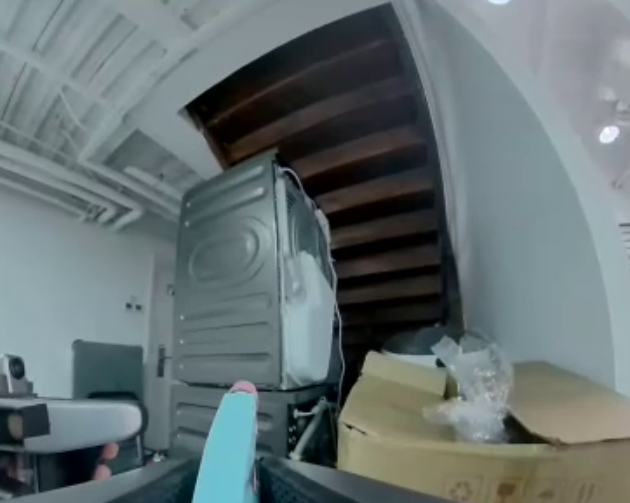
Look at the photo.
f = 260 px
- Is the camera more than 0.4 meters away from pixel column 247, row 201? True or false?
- True
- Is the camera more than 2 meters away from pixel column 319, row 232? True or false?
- False
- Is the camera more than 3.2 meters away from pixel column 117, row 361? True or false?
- False
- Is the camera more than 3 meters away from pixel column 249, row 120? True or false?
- False
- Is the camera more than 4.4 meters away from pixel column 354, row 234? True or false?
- False
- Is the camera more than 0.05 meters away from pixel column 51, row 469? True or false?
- True
